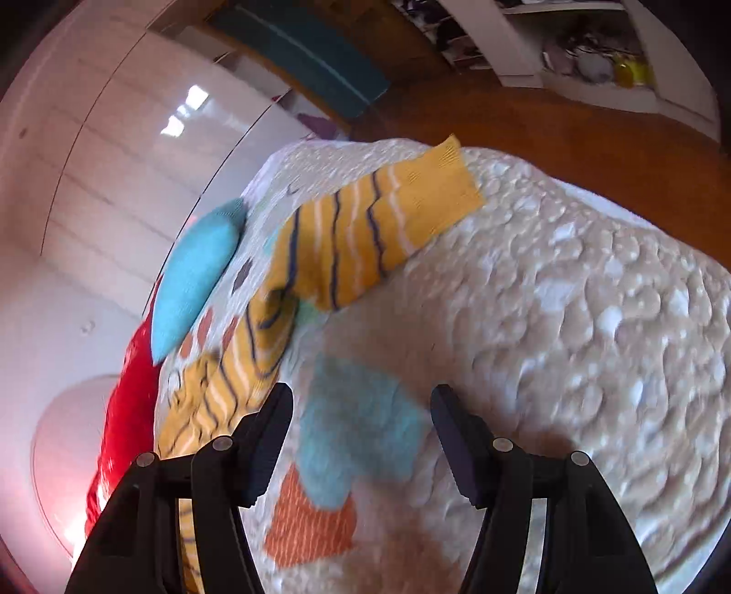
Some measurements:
viewer distance to pixel (x=151, y=219): 63.4 inches
pixel (x=410, y=345) depth from viewpoint: 5.5 inches
pixel (x=521, y=460) distance from pixel (x=277, y=526): 6.7 inches
pixel (x=296, y=403) vs pixel (x=521, y=460) farther: Pixel (x=296, y=403)
